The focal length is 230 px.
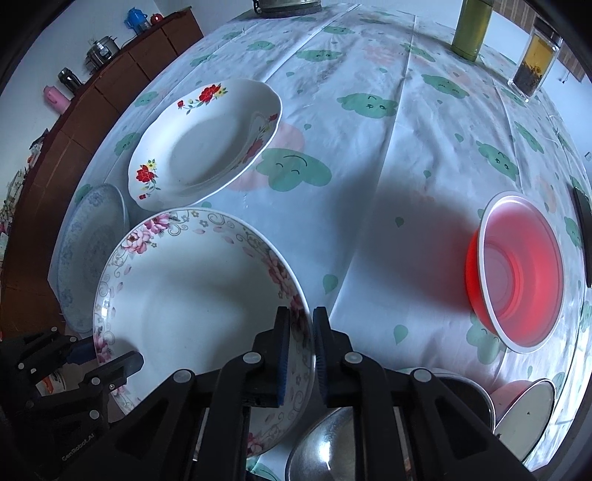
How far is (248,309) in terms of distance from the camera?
0.148 meters

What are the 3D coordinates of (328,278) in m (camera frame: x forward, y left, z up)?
(0.163, -0.022, -0.017)

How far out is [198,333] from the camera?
14.8cm

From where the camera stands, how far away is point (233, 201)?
0.189 metres

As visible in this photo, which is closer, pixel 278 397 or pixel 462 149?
pixel 278 397

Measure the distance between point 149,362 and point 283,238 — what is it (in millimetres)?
151

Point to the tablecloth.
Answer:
[370,155]

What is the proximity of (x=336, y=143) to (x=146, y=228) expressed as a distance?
0.177 m

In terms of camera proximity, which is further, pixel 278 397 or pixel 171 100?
pixel 171 100

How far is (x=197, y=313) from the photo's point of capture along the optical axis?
0.152 metres

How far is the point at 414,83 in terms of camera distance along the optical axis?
0.204 m

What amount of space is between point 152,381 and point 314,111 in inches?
11.52

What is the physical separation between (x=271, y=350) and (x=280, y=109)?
189 mm

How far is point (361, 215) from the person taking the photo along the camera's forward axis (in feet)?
0.560

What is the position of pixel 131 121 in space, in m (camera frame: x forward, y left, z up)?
(0.265, 0.292, 0.234)

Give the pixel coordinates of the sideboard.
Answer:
(111, 85)

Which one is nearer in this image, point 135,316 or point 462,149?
point 135,316

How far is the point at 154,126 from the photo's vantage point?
0.203 m

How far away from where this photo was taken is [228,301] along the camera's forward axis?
0.152 m
